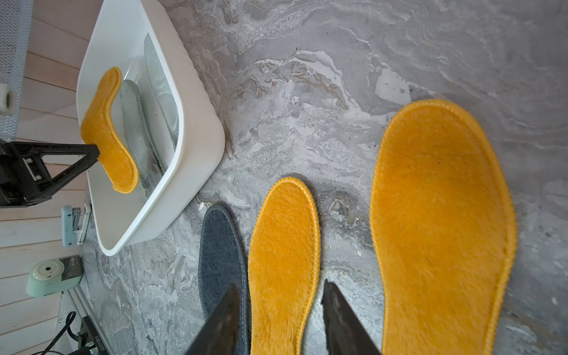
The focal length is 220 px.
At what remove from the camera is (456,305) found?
0.140 m

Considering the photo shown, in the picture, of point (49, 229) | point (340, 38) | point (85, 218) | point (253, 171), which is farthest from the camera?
point (49, 229)

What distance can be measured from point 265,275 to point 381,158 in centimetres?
15.1

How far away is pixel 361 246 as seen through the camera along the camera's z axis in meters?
0.184

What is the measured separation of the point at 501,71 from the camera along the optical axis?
13.6 centimetres

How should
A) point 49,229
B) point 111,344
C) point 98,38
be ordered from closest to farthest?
1. point 98,38
2. point 111,344
3. point 49,229

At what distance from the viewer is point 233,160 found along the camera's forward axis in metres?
0.271

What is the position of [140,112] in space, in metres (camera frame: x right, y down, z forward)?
(-0.252, -0.108, 0.384)

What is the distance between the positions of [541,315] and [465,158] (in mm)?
89

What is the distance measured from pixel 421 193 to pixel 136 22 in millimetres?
489

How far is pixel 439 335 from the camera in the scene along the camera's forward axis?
0.144m

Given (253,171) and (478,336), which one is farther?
(253,171)

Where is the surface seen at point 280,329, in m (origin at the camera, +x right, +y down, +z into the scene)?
(-0.003, 0.132, 0.210)

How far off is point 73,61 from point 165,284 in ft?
2.007

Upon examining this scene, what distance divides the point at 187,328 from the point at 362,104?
345mm

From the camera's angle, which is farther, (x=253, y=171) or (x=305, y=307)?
(x=253, y=171)

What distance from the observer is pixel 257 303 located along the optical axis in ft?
0.743

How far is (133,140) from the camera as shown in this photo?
1.312 feet

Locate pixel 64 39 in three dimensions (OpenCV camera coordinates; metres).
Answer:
(-0.553, -0.325, 0.542)

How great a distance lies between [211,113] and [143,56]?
0.259m

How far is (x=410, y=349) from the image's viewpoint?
15.4cm

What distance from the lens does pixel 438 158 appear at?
0.149 meters

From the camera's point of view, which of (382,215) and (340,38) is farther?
(340,38)
